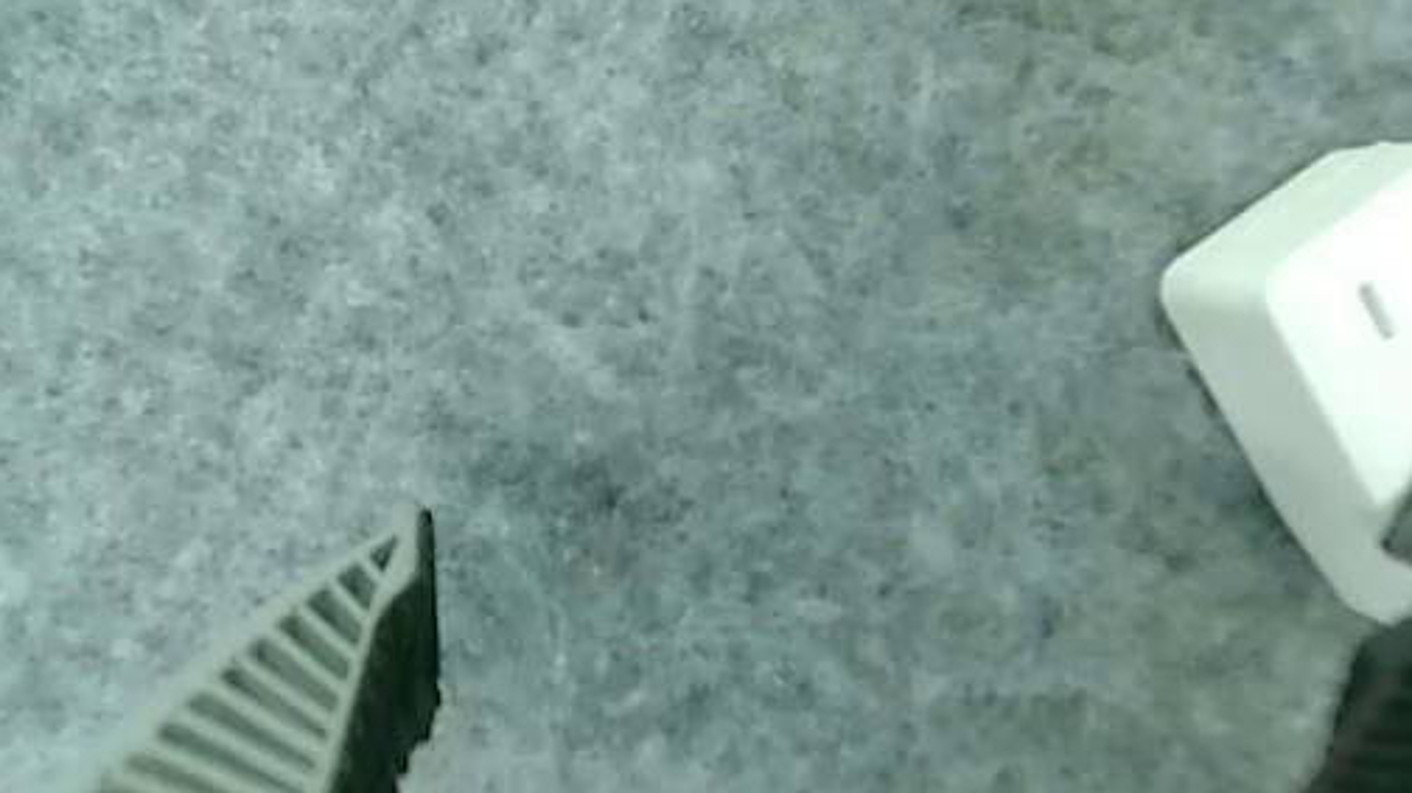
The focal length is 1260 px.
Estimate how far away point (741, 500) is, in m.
0.145
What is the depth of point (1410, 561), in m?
0.134
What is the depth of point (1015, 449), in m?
0.150
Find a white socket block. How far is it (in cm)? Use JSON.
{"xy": [1320, 309], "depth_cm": 13.1}
